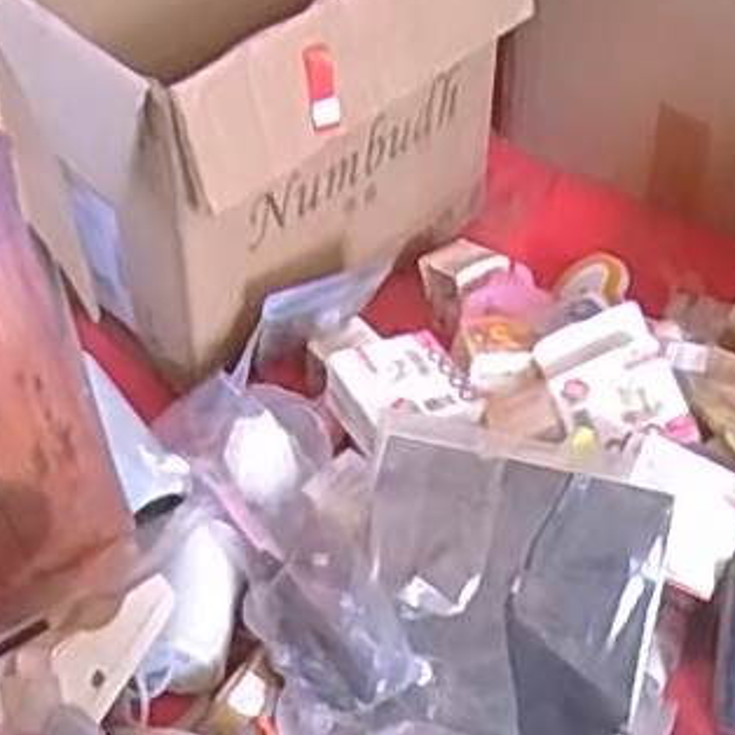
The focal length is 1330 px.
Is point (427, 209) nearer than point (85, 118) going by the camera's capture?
No

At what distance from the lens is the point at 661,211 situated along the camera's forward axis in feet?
4.265

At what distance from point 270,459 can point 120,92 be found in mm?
288

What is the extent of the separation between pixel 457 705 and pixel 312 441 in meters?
0.229

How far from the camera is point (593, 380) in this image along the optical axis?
95.2 centimetres

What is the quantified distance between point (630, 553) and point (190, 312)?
39.2cm

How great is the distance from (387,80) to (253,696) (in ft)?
1.530

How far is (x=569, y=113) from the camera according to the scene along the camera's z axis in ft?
4.217

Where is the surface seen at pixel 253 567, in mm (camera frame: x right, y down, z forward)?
(-80, 142, 934)

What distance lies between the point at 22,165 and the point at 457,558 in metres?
0.363

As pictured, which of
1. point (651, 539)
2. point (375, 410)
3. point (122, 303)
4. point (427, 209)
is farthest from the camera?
point (427, 209)

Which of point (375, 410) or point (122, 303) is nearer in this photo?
point (375, 410)

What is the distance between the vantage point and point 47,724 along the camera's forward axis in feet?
2.604

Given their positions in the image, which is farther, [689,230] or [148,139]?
[689,230]

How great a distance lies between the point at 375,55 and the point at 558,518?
375 mm

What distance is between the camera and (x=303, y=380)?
1120 mm

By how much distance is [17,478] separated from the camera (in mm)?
771

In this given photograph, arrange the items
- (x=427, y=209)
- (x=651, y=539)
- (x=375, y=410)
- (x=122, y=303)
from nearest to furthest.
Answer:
1. (x=651, y=539)
2. (x=375, y=410)
3. (x=122, y=303)
4. (x=427, y=209)

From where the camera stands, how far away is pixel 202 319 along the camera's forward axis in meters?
1.041

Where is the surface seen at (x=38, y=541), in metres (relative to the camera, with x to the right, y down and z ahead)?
(-0.214, 0.113, 0.855)

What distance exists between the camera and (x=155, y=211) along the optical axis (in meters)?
0.951

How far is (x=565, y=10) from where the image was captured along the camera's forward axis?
3.871 feet

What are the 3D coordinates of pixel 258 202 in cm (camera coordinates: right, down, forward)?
(-8.2, -12.3, 100.2)
